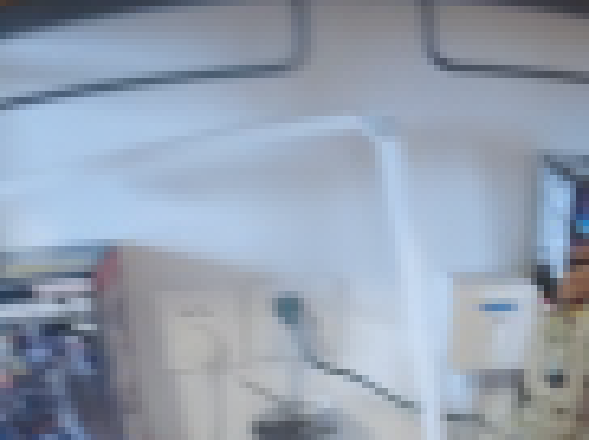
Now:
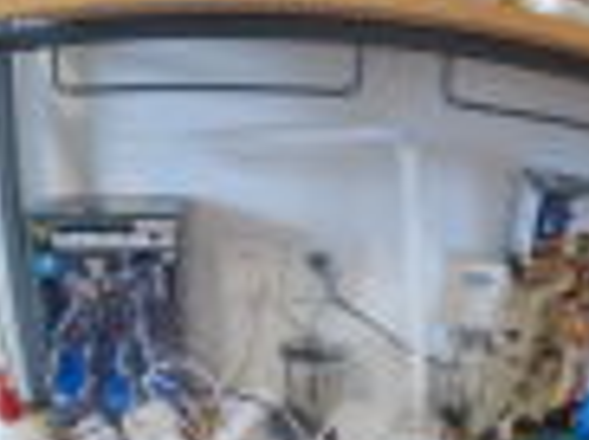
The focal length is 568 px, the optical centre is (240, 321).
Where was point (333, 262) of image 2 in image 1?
[307, 306]
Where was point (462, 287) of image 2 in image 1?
[481, 320]
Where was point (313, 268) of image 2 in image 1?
[283, 317]
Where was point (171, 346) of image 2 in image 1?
[109, 435]
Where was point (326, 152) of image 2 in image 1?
[281, 161]
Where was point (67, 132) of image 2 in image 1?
out of view
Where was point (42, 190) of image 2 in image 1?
out of view
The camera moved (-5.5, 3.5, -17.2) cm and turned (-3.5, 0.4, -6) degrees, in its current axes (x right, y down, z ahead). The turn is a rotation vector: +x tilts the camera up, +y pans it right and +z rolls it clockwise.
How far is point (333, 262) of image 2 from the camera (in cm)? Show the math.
In image 1: (307, 306)
Lens distortion: small
With the camera's turn undone = (307, 306) rotated by (3.5, -0.4, 6) degrees = (306, 278)
Parallax in x = 306 - 333 = -27 px
Pixels from centre = 306 - 240 = 66 px
Depth = (focal length * move right - pixels from centre * move ahead) / parallax = (568 * (-5.5) - 66 * (-17.2)) / (-27) = (-3124 - (-1135.2)) / (-27) = -1988.8 / (-27) = 73.7 cm
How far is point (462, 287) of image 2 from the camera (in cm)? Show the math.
In image 1: (481, 320)
Lens distortion: too large to triangulate
Depth by eye: about 68.9 cm
